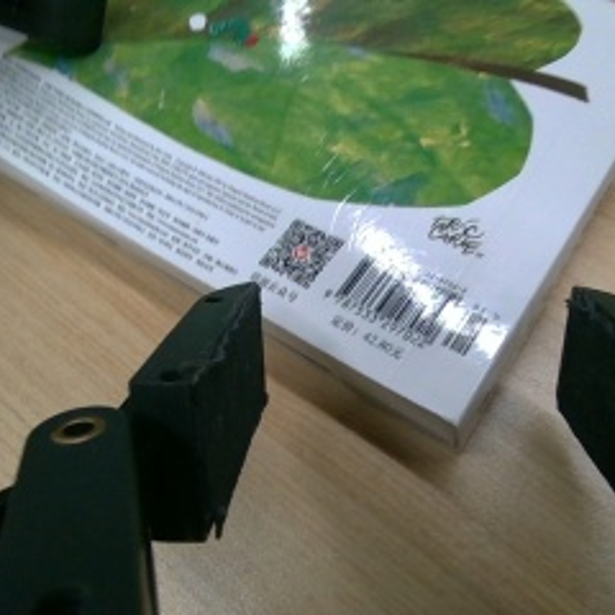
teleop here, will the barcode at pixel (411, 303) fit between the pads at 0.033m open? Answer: yes
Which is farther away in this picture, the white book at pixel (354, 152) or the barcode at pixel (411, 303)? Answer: The white book is deeper.
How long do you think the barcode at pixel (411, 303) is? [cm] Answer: Roughly 3.0cm at its longest.
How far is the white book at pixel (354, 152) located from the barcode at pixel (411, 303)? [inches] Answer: Somewhere around 1.8in.
